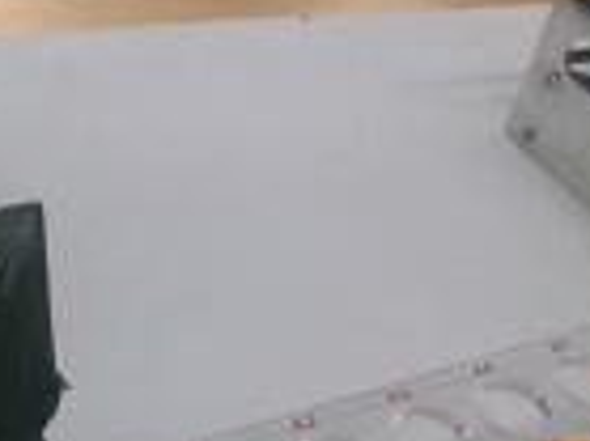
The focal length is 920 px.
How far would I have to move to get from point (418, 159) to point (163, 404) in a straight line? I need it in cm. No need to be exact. About 19 centimetres.
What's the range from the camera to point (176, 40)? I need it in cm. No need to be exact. It's about 47 centimetres away.
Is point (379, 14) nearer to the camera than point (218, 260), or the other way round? Point (218, 260), it seems.
